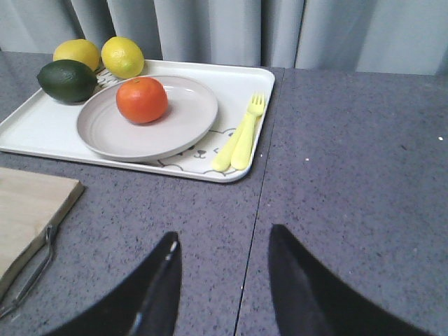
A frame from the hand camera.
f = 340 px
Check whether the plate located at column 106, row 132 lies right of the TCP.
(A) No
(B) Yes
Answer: (A)
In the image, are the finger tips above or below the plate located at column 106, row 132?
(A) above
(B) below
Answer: (B)
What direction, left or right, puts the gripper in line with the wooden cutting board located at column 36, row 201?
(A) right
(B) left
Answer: (B)
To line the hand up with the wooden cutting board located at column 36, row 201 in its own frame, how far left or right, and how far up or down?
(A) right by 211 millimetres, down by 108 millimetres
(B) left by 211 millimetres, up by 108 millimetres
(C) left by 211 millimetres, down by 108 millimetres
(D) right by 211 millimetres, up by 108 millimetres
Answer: (C)
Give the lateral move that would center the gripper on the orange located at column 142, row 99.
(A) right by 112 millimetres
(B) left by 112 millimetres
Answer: (B)
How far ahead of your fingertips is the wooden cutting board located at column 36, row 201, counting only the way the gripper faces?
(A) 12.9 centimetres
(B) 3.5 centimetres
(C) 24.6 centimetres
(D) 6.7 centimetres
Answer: (C)
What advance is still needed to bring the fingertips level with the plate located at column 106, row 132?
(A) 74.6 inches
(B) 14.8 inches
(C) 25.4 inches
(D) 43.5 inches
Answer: (B)
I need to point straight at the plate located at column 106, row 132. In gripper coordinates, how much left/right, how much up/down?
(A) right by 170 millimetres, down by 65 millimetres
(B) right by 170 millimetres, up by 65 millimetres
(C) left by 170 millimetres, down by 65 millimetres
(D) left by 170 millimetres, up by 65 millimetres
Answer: (C)
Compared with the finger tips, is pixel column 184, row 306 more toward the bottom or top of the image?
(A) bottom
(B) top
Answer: (A)
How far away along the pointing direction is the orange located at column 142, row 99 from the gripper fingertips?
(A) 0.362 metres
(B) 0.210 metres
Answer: (A)
